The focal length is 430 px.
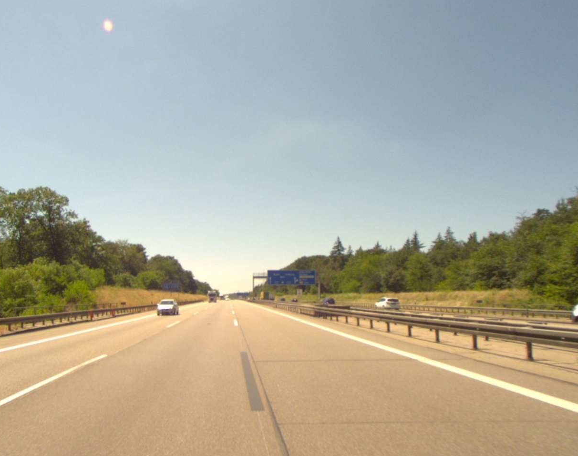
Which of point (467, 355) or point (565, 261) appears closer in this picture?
point (467, 355)

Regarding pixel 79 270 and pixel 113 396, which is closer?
pixel 113 396

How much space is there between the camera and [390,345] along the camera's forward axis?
14.8 metres

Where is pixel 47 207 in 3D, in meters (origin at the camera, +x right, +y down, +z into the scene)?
(-40.05, -3.73, 66.85)

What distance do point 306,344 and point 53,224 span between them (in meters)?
67.1

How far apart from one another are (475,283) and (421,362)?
202 feet

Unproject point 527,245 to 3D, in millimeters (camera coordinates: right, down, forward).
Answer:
(31148, 3072, 66531)

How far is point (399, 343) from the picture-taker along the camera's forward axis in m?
15.6

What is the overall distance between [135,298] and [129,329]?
1544 inches

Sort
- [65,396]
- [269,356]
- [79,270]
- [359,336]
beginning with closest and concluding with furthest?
[65,396] → [269,356] → [359,336] → [79,270]

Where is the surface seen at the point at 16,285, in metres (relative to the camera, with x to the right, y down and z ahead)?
(-32.64, 6.48, 46.38)

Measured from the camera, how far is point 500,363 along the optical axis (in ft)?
36.3

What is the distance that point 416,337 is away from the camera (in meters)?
17.8

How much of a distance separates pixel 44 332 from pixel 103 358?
39.3 ft

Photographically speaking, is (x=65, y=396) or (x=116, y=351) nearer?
(x=65, y=396)

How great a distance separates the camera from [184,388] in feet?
24.2

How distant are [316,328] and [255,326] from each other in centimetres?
400

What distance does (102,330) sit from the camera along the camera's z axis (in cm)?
2089

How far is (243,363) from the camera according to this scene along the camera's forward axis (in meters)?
10.5

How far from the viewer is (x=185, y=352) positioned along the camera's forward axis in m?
12.1

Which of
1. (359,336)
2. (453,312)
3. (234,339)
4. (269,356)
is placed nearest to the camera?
(269,356)

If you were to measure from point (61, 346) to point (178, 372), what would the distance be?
313 inches

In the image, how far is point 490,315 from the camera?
160 ft
